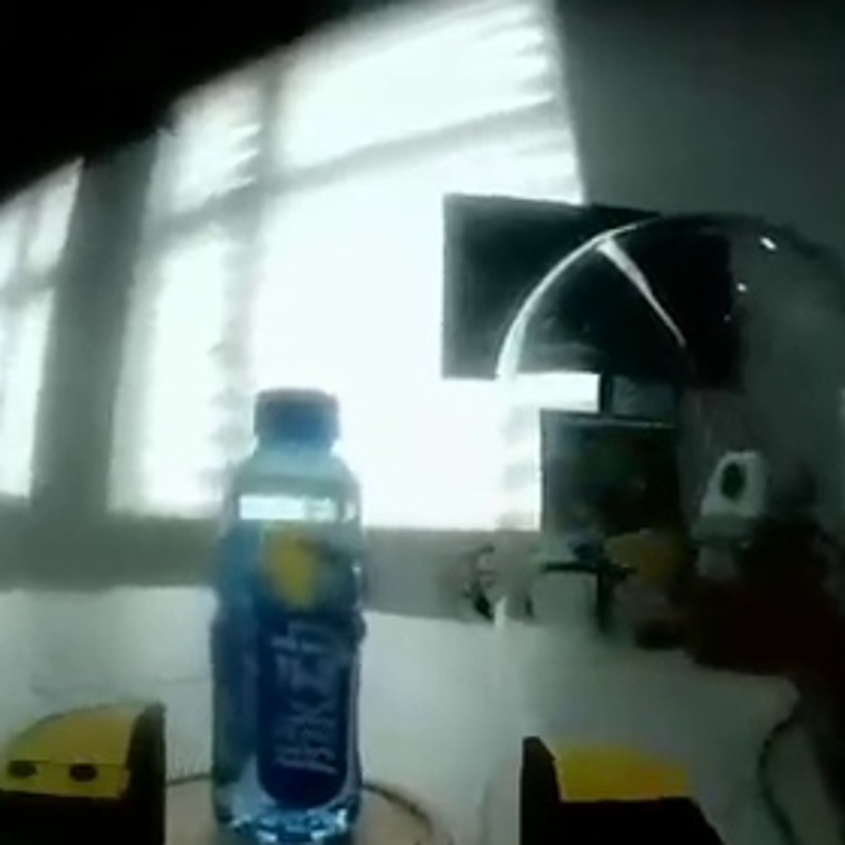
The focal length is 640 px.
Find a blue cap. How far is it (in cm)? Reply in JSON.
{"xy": [300, 417], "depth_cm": 28.4}
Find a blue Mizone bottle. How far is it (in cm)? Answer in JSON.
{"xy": [285, 635], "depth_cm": 25.3}
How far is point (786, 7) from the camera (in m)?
1.210
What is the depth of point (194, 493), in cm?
220.0
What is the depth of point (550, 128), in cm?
164.4
